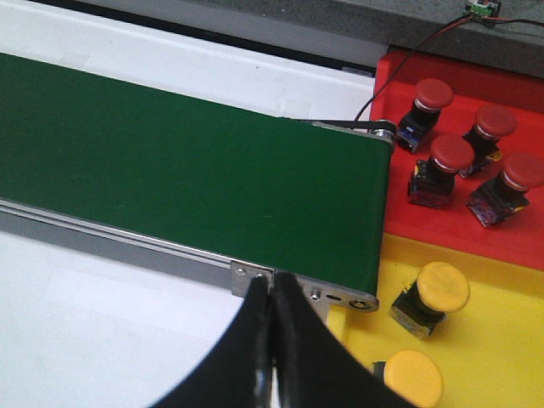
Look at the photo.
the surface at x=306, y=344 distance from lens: 7.8 centimetres
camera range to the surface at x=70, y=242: 38.7 centimetres
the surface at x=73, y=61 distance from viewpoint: 50.8 centimetres
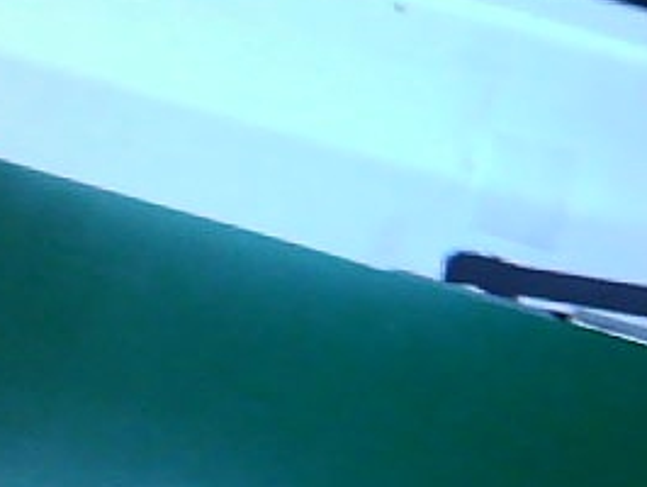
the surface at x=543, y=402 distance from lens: 30.3 centimetres
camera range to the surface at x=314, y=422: 30.2 centimetres
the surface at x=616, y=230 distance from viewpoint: 40.5 centimetres
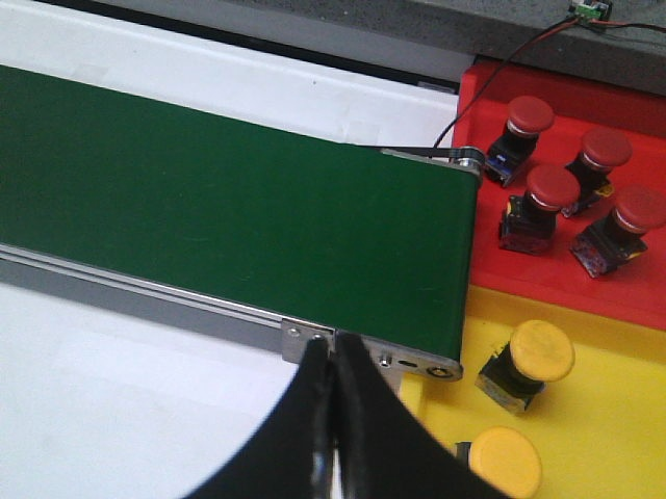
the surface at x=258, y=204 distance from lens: 35.6 centimetres
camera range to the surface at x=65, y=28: 54.2 centimetres
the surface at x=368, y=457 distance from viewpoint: 6.9 centimetres
